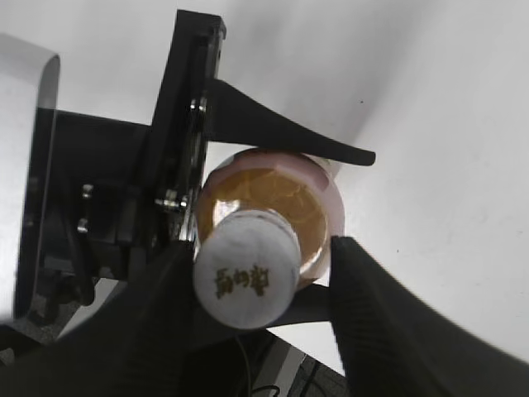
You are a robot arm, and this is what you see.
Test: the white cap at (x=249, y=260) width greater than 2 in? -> No
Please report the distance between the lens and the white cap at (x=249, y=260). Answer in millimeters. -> 107 mm
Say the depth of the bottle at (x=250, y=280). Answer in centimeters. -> 11 cm
